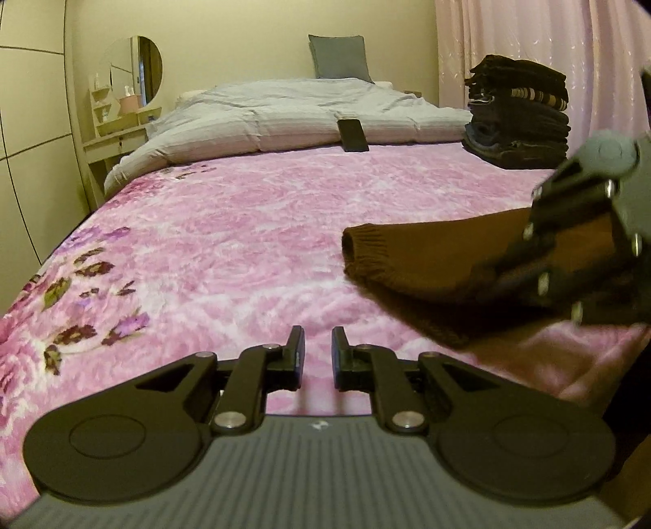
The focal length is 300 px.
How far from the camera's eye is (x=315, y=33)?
1.510m

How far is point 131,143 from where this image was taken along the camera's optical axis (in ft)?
4.582

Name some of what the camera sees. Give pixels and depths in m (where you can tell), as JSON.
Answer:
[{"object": "rumpled grey duvet", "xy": [284, 109], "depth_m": 0.884}, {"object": "pink floral blanket", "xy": [244, 244], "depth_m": 0.360}, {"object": "brown knit garment", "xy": [439, 260]}, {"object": "pink curtain", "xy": [529, 37]}, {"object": "round mirror", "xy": [134, 71]}, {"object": "dark phone", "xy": [352, 135], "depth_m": 0.887}]

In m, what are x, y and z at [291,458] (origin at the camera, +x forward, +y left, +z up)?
(0.051, 0.006, -0.038)

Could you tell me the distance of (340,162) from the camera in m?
0.735

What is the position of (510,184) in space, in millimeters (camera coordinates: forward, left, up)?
(597, -446, 192)

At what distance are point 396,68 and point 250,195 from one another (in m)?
1.835

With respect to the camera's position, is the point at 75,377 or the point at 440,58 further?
the point at 440,58

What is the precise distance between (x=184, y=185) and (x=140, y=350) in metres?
0.508

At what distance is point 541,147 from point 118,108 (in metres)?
2.178

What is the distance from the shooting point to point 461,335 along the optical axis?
0.659 ft

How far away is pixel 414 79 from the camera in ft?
5.882

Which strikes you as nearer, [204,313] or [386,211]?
[204,313]

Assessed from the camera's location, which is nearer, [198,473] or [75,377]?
[198,473]

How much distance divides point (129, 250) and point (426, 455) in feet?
1.384

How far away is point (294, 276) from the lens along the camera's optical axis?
0.292 metres

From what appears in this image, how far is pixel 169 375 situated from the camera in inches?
3.14

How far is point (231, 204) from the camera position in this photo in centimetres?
48.7
